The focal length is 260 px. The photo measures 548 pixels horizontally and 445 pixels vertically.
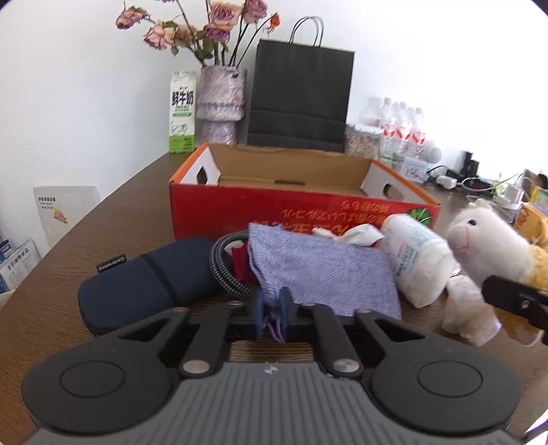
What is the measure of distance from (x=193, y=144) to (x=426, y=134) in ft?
2.495

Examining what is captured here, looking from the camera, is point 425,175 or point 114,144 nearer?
point 425,175

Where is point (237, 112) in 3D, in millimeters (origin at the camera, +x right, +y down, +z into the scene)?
(-90, -301, 610)

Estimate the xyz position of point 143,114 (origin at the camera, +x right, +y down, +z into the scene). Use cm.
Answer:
(-41.0, -36.6, 68.1)

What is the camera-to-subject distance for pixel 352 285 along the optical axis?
190 millimetres

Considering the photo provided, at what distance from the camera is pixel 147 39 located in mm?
398

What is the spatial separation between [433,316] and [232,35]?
0.752m

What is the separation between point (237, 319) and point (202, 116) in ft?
2.057

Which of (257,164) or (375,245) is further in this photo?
(257,164)

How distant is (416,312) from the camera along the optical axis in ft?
0.695

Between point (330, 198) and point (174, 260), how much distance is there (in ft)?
0.528

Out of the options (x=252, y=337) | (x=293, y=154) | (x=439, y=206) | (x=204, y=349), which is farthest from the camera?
(x=293, y=154)

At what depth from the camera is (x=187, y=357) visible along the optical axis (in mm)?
62

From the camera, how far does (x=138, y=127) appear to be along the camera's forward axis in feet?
2.300

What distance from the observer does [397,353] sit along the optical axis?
0.199 feet

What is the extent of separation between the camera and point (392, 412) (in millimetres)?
40

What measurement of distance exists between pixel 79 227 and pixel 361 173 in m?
0.500

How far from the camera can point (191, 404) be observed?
4.4 centimetres

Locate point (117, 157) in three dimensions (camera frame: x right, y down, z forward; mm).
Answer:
(-536, -247, 745)

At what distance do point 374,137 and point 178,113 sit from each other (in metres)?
0.537

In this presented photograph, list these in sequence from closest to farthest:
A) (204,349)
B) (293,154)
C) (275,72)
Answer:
1. (204,349)
2. (293,154)
3. (275,72)

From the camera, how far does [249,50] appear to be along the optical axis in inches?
23.41

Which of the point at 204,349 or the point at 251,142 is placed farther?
the point at 251,142
